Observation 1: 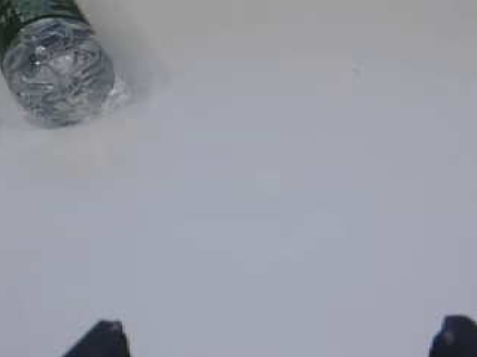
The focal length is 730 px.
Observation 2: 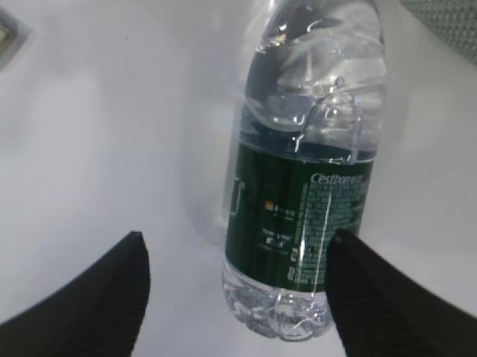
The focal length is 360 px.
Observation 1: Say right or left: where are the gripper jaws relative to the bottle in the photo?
Right

